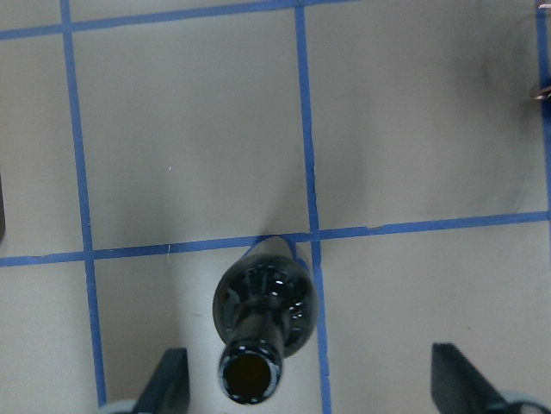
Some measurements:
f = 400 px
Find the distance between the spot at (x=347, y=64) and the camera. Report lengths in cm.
It's about 44.5 centimetres away.
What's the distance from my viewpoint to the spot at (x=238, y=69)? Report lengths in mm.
447 millimetres from the camera.
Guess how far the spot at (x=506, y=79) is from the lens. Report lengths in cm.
44.1 centimetres.
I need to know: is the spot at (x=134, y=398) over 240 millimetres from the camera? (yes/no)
yes
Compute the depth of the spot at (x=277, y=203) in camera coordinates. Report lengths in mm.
451 millimetres from the camera.
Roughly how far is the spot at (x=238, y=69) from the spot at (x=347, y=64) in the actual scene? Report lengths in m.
They're about 0.123 metres apart.
